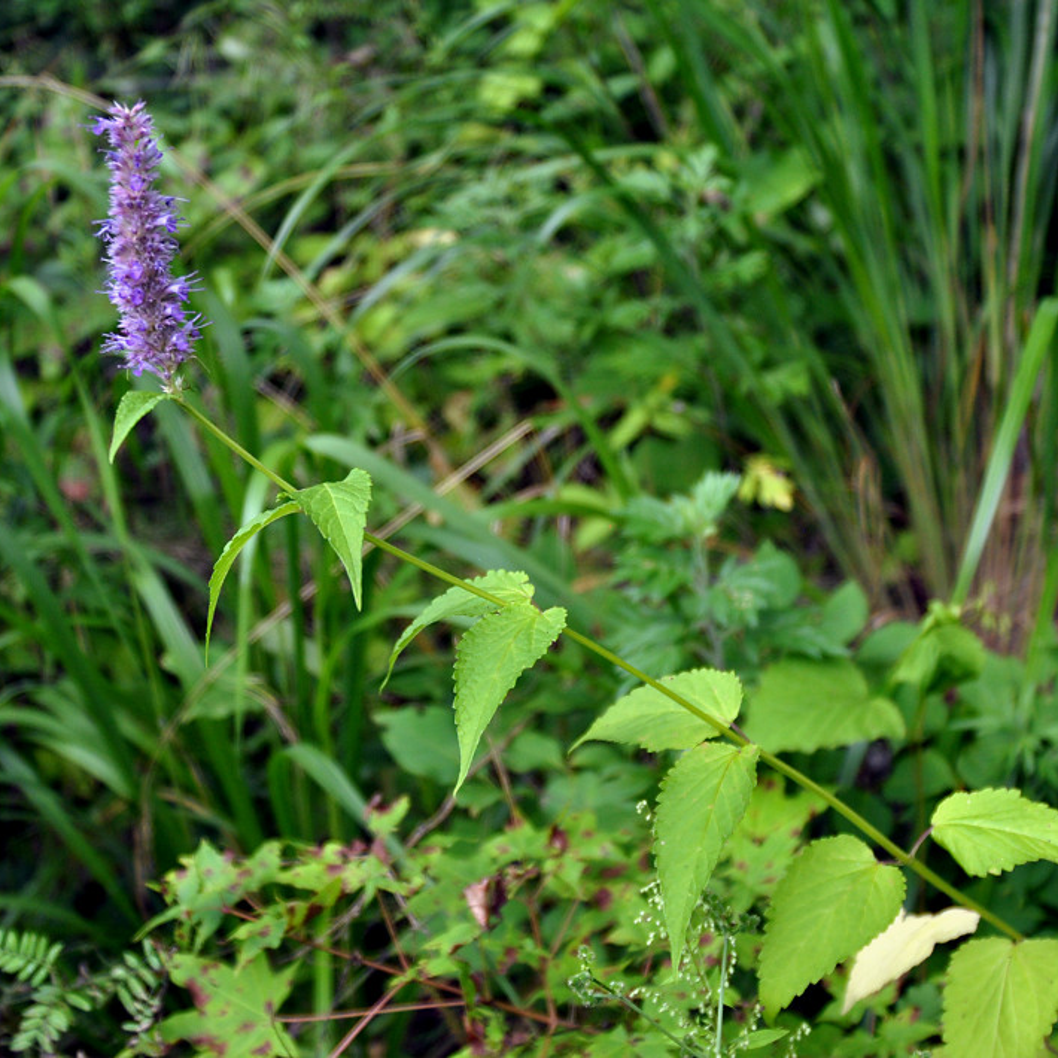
the serrated green leaf seen at (696,826) measured length	6.8 cm
lens-to-serrated green leaf seen at (696,826) distance	43.5 cm
